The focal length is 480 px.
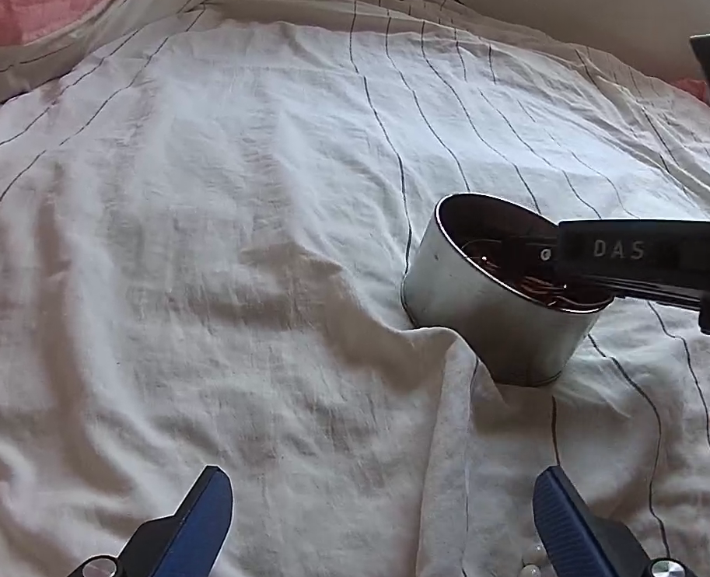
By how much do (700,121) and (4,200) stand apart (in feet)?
3.660

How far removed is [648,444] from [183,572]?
0.606 feet

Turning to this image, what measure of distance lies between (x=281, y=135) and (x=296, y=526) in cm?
25.1

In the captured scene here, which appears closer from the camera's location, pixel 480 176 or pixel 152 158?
pixel 152 158

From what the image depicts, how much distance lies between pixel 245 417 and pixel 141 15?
23.12 inches

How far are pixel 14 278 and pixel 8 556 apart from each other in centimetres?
12.2

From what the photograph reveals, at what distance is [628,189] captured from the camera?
1.402ft

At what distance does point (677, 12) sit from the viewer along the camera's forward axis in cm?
87.6

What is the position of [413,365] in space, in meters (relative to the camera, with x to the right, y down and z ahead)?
(0.021, 0.028, 0.173)

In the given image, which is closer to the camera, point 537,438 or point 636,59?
point 537,438

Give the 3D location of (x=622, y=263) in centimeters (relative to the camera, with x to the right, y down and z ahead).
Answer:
(8.2, -1.0, 13.2)

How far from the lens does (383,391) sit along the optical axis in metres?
0.170

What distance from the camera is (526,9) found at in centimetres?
91.1

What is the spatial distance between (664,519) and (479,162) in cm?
29.6

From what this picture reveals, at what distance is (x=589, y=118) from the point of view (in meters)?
0.631

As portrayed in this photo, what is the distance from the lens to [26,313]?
16.4 cm

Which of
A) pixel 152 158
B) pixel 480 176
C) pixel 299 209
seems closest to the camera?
pixel 299 209

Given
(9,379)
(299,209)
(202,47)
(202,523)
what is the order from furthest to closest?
(202,47) > (299,209) > (9,379) > (202,523)

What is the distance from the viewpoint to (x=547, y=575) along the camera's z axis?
0.433 ft

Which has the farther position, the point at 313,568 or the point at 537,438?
the point at 537,438

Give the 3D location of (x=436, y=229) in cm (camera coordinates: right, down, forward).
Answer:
(3.6, -2.6, 20.9)

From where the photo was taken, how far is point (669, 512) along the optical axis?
0.520 feet

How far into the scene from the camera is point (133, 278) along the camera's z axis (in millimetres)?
188
